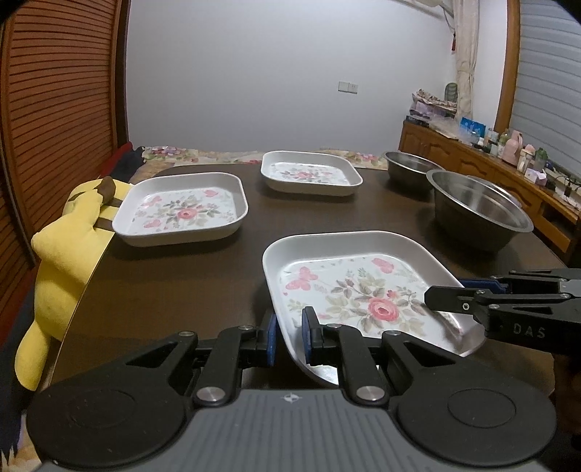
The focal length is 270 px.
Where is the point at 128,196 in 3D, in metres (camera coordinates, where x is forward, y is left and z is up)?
(0.291, 0.209, 0.069)

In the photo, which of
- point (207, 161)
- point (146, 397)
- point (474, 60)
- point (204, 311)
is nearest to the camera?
point (146, 397)

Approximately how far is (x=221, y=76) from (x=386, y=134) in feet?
5.121

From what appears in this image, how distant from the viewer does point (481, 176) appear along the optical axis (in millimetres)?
1370

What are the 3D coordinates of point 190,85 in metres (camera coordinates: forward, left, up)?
(1.766, 0.829, 1.337)

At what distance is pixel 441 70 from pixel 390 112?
0.762 m

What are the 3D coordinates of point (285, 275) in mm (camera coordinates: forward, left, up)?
(208, 5, -19)

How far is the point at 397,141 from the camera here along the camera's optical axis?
2.327 meters

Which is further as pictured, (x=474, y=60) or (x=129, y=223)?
(x=474, y=60)

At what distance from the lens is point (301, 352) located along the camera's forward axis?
0.141 metres

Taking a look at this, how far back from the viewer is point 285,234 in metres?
0.288

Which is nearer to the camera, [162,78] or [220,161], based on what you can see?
[220,161]

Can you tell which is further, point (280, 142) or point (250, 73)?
point (280, 142)

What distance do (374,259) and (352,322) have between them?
80 millimetres

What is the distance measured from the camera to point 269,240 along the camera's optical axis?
0.275m

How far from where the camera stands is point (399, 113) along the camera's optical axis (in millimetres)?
2155

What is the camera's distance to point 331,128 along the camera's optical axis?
2.194 meters

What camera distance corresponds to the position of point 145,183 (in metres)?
0.326

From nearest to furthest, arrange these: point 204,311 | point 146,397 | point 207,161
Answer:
point 146,397 → point 204,311 → point 207,161

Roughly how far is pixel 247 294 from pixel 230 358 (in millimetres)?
135

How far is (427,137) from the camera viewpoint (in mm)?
1903

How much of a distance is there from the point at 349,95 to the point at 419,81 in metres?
0.743

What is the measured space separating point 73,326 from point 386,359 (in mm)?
221
